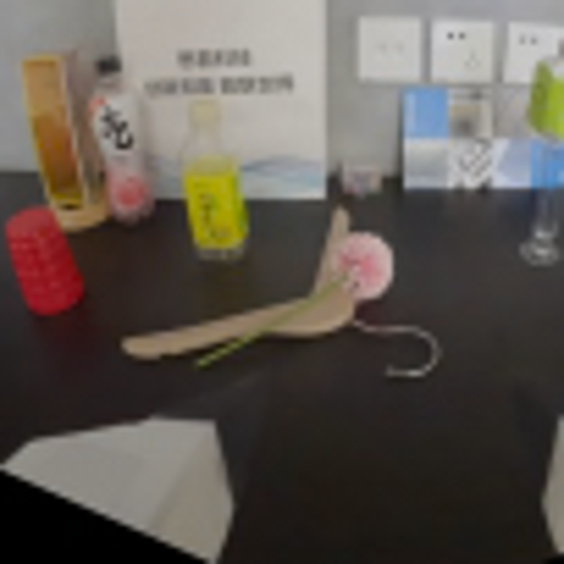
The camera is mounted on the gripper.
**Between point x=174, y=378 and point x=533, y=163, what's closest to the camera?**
Point x=174, y=378.

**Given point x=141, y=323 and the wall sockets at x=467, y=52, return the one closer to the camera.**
Point x=141, y=323.

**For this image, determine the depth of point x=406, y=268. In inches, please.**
19.2 in.

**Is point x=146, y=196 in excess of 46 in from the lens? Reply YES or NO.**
NO.

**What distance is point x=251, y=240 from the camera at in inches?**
21.9 in.

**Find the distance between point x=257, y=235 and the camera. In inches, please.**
22.3 in.

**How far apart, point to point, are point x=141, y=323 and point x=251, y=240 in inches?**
6.8 in.

